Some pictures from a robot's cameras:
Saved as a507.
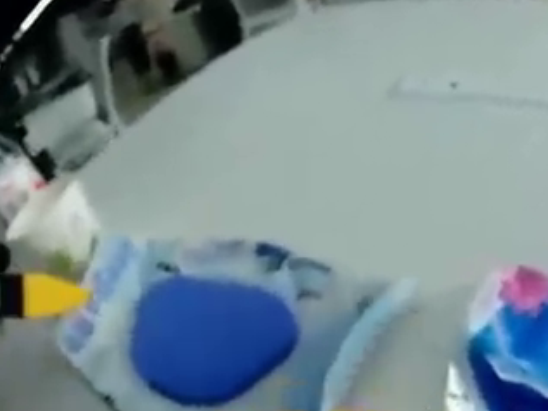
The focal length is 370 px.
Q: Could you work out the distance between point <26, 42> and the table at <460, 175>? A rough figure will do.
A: The distance separating point <26, 42> and the table at <460, 175> is roughly 486 centimeters.
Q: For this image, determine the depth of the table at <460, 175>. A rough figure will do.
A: The distance from the camera to the table at <460, 175> is 22 centimeters.
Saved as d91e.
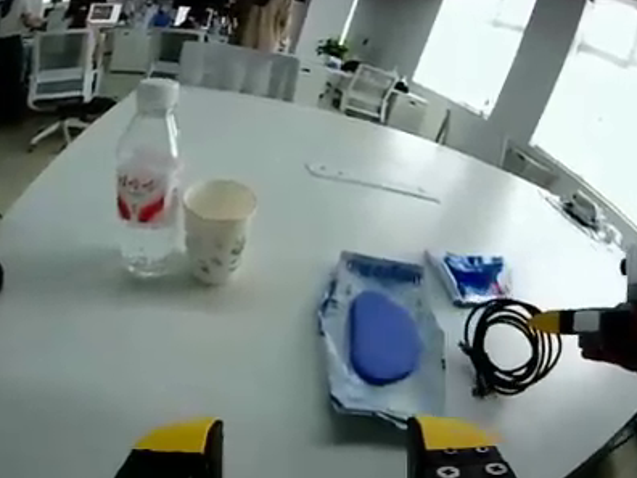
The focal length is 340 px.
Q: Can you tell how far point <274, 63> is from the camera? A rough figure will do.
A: The photo places point <274, 63> at a depth of 109 centimeters.
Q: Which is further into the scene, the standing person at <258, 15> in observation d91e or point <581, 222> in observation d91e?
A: Comparing the standing person at <258, 15> in observation d91e with point <581, 222> in observation d91e, the object at greater depth is the standing person at <258, 15> in observation d91e.
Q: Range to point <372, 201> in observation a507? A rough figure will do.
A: Point <372, 201> in observation a507 lies at roughly 23 centimeters from the camera.
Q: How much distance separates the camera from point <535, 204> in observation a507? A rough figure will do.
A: Relative to the camera, point <535, 204> in observation a507 sits at a depth of 18 centimeters.
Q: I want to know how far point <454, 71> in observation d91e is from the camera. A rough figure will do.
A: From where the picture was taken, point <454, 71> in observation d91e is about 353 centimeters away.
